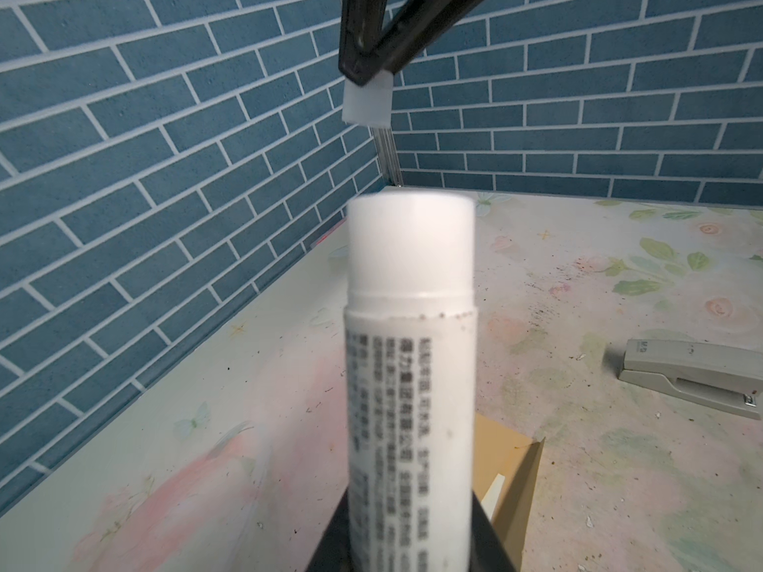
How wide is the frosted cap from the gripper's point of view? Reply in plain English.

It's about 21mm across.

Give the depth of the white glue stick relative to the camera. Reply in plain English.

Looks like 52mm.

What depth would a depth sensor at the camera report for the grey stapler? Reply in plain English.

Around 273mm.

